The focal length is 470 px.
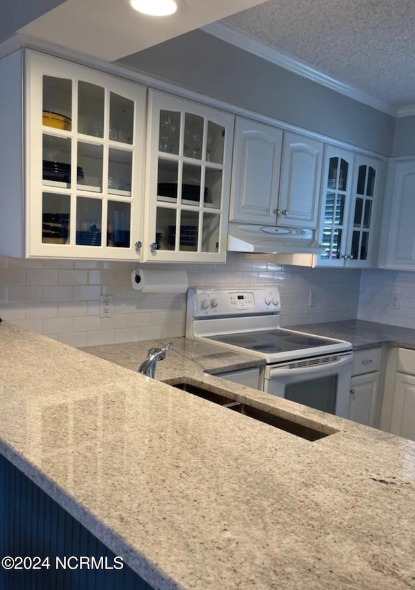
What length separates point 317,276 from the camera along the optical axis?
353 cm

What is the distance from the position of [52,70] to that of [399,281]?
2904 mm

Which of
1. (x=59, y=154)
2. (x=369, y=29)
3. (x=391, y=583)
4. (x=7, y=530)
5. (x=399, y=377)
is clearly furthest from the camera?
(x=399, y=377)

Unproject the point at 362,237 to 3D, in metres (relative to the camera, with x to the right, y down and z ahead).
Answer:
(1.12, -0.41, 3.38)

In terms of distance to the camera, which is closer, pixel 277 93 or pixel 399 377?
pixel 277 93

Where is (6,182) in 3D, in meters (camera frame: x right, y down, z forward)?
(-0.80, -0.44, 1.86)

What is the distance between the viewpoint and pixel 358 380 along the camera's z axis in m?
3.04

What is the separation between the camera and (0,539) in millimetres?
1379

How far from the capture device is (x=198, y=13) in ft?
4.71

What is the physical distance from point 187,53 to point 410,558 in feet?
6.97

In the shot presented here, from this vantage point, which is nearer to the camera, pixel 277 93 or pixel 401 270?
pixel 277 93

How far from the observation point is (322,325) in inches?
139

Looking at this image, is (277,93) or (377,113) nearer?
(277,93)

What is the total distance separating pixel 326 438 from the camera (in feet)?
4.25

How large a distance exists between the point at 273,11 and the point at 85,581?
219 cm

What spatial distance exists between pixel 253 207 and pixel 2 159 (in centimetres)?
127

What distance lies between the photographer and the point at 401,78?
2.77 metres

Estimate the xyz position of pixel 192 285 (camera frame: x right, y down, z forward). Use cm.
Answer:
(-9, -6, 276)

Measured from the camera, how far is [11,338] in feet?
5.88

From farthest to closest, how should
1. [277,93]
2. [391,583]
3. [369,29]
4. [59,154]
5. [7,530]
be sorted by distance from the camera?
[277,93]
[369,29]
[59,154]
[7,530]
[391,583]

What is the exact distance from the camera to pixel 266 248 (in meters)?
2.59

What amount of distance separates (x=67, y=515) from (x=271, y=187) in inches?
79.3

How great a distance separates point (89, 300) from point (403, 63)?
82.0 inches
